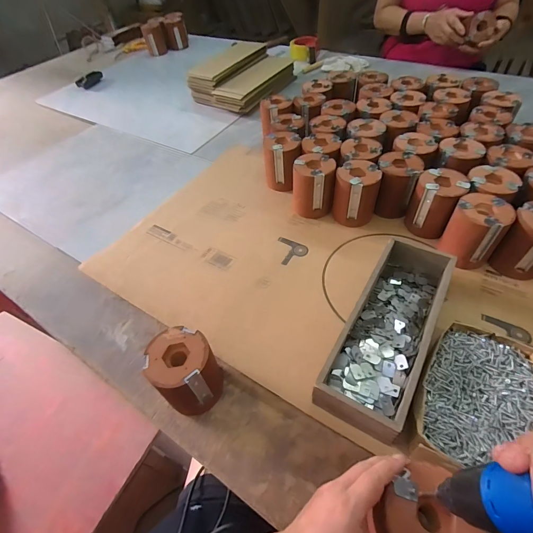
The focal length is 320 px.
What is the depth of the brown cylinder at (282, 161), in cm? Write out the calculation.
Edges: (282, 131), (282, 192)
True size ≈ 13.3 cm
Apparent size = 192 - 131 = 61 px
Distance from the camera = focal length × true size / apparent size = 320 × 13.3 / 61 = 69.8 cm
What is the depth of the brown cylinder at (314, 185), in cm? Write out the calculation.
Edges: (314, 153), (314, 218)
True size ≈ 13.1 cm
Apparent size = 218 - 153 = 65 px
Distance from the camera = focal length × true size / apparent size = 320 × 13.1 / 65 = 64.5 cm
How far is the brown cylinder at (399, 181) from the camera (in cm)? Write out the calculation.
Edges: (399, 151), (399, 217)
True size ≈ 12.8 cm
Apparent size = 217 - 151 = 66 px
Distance from the camera = focal length × true size / apparent size = 320 × 12.8 / 66 = 62.1 cm
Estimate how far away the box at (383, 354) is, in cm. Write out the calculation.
Edges: (437, 250), (349, 425)
True size ≈ 27.3 cm
Apparent size = √((437 - 349)² + (425 - 250)²) = 196 px
Distance from the camera = focal length × true size / apparent size = 320 × 27.3 / 196 = 44.6 cm
